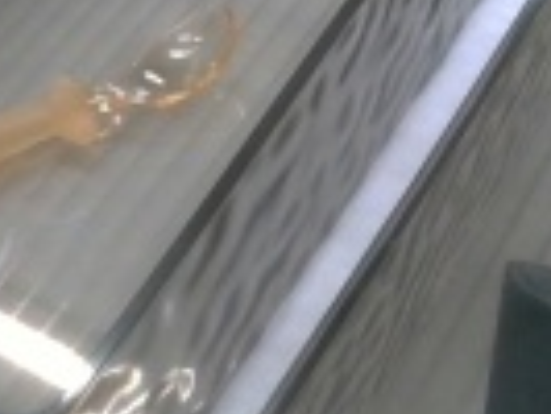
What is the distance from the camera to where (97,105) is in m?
0.27

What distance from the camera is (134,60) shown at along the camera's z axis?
0.957 feet

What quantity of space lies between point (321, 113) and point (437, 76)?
89 millimetres

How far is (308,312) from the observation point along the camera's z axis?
0.24 metres

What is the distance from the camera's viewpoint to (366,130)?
0.791 feet

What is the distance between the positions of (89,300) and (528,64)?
12.3cm

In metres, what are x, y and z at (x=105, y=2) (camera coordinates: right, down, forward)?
(-0.059, -0.070, 0.309)

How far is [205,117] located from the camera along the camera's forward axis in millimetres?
277

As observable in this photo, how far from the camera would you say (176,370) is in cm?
18.3

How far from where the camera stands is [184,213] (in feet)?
0.84

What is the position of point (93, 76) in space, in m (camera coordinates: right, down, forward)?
(-0.059, -0.042, 0.288)

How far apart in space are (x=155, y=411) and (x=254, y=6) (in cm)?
16.5

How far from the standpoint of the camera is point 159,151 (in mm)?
269

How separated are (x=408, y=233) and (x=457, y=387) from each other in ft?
0.23

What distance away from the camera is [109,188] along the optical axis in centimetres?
26.1

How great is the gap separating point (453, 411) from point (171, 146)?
112mm

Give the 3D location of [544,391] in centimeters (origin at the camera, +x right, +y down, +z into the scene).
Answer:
(2.6, 1.8, 9.2)
